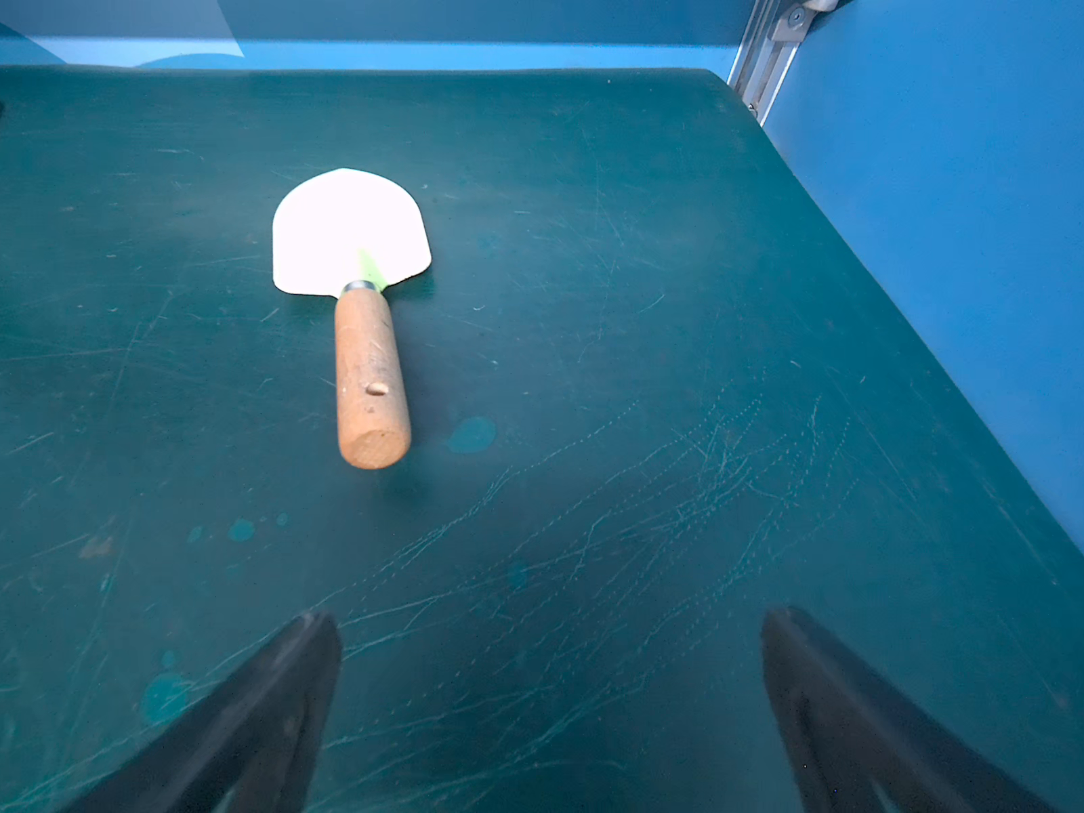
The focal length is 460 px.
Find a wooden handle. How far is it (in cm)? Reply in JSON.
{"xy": [372, 391], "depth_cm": 17.3}
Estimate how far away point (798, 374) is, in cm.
23.6
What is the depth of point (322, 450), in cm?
18.7
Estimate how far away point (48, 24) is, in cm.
32.4
